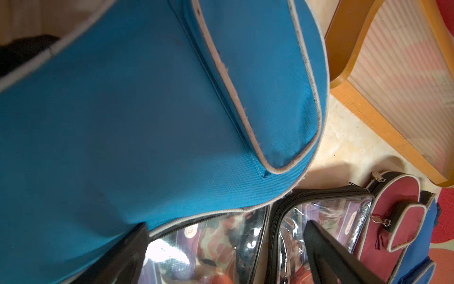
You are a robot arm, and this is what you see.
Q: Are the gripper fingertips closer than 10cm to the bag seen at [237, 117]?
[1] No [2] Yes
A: [2] Yes
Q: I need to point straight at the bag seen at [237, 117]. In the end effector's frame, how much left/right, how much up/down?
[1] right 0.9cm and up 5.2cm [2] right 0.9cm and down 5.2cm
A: [1] right 0.9cm and up 5.2cm
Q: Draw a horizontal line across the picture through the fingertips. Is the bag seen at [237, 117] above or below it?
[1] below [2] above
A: [2] above
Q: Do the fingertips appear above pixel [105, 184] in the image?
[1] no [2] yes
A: [1] no
